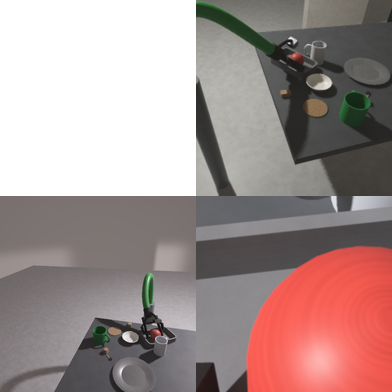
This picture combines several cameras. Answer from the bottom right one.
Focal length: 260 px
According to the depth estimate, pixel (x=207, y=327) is 12.1 centimetres from the camera.
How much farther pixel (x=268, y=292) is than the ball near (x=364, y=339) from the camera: 8.2 centimetres.
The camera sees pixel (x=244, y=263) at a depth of 12.4 centimetres.
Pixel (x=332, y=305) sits 4.9 centimetres from the camera.
